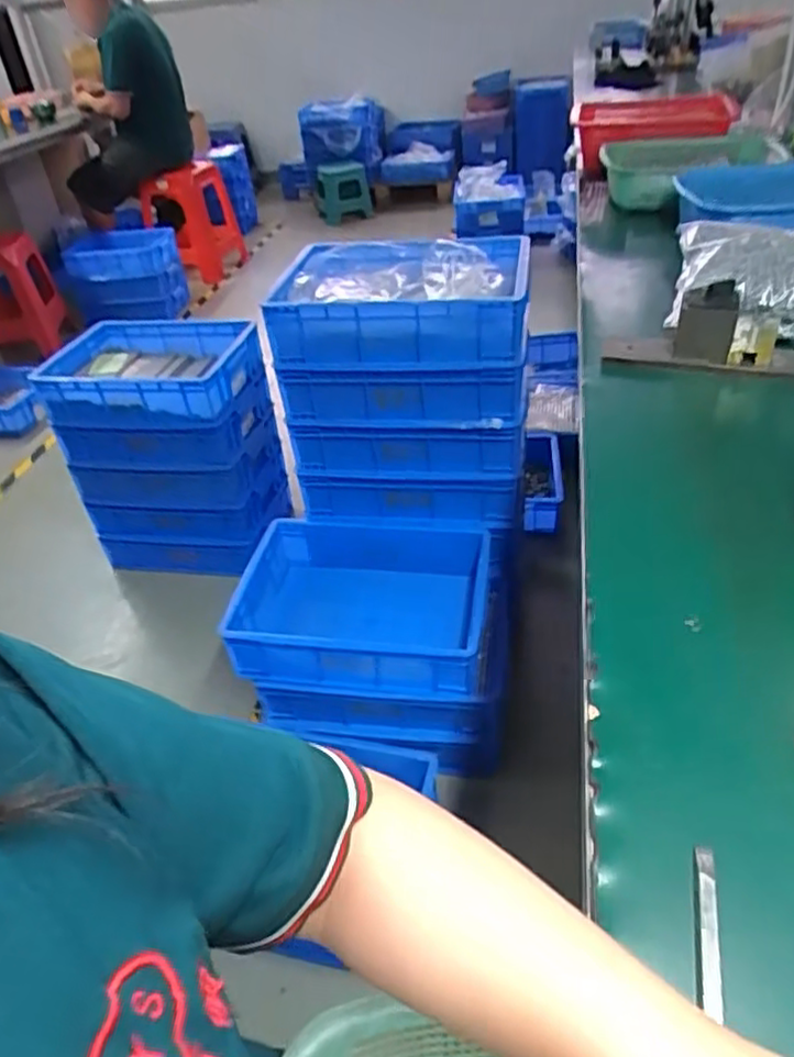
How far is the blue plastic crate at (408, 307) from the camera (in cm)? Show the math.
Opposite edges: (262, 309), (528, 300)
Real span ≈ 44.3 cm
Span in pixels = √((528 − 262)² + (309 − 300)²) = 266 px
Focal length ≈ 720 px
Distance = focal length × real span ÷ span in pixels = 720 × 44.3 ÷ 266 = 119.9 cm
